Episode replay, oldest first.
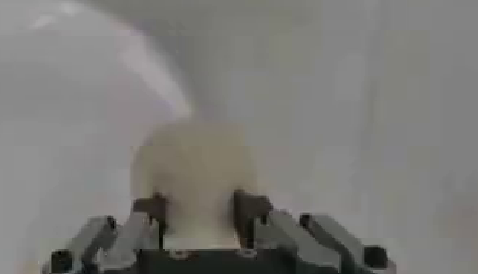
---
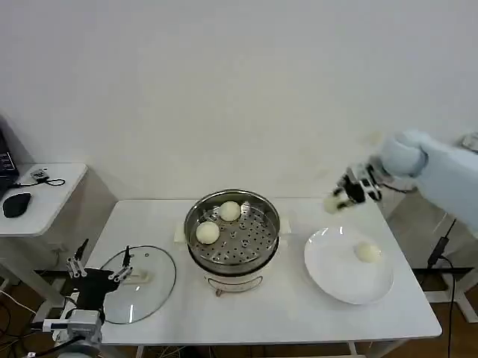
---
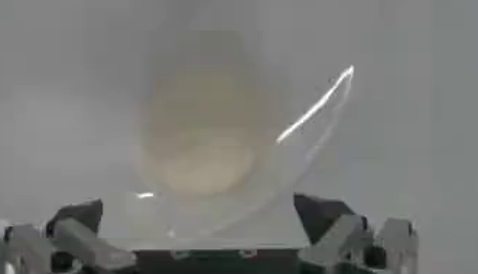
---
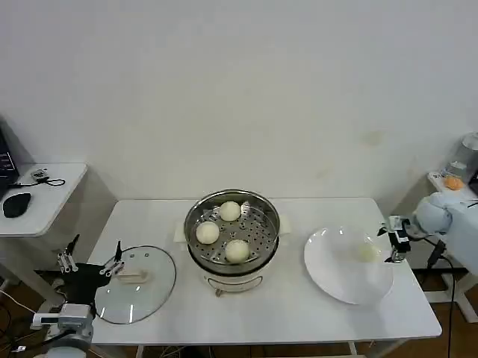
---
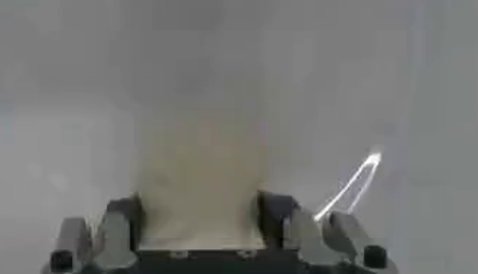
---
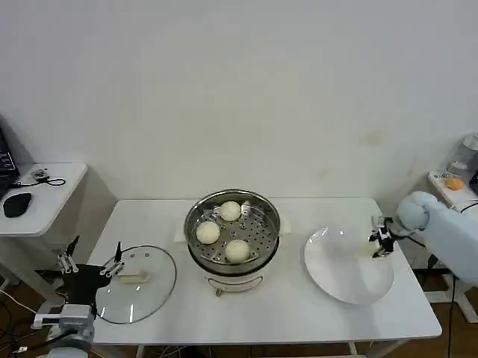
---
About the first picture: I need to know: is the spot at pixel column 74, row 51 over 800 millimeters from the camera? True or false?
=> false
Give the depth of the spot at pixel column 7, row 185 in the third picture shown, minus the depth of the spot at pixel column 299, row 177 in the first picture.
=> -241 millimeters
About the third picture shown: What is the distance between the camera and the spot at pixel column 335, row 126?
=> around 353 millimeters
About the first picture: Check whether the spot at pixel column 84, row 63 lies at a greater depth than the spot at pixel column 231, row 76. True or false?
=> false
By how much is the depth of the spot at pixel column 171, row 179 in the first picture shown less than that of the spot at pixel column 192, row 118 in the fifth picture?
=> 36 millimeters
